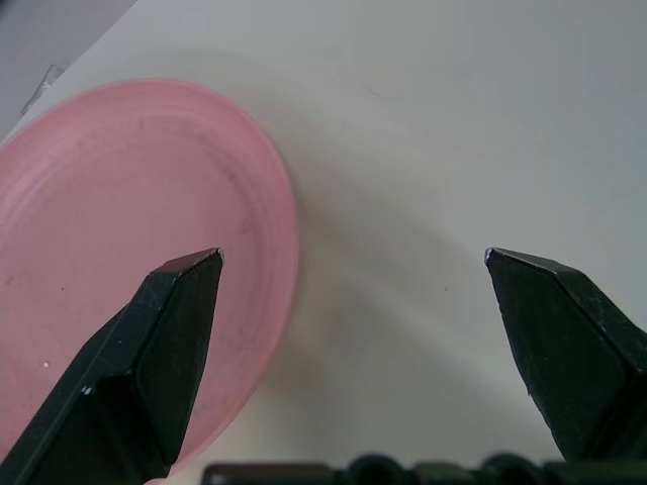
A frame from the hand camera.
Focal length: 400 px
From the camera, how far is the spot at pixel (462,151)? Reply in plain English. Looks like 18.7cm.
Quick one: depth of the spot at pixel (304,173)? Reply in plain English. That's 19.9cm.
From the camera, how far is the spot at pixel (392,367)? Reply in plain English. I'd say 16.4cm.
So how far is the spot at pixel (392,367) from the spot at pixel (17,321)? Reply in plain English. About 19.9cm.
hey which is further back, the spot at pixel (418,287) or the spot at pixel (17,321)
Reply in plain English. The spot at pixel (17,321), it's more distant.
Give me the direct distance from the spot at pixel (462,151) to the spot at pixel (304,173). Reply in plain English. That's roughly 7.6cm.
